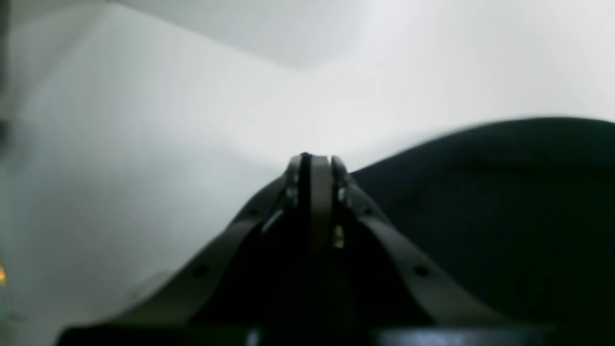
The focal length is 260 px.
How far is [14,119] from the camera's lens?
18.0cm

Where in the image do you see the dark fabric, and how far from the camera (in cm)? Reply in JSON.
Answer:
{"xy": [480, 202], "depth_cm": 16.4}

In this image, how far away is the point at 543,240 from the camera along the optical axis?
16.2cm

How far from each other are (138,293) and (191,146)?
9.6cm

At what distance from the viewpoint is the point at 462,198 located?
16.3 cm

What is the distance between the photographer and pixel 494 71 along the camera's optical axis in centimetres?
19.2

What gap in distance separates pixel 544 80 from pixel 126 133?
0.30 m

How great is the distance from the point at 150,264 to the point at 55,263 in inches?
2.34

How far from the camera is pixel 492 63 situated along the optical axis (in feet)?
0.64

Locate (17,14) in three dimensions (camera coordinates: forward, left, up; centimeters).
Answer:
(19.8, 23.2, 12.7)

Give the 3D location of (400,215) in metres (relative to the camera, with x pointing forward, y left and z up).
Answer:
(0.158, -0.053, -0.024)

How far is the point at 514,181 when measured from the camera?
167 millimetres

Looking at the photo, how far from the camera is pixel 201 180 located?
17.1 cm

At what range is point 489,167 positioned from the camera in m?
0.17

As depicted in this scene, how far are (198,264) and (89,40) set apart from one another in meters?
0.23
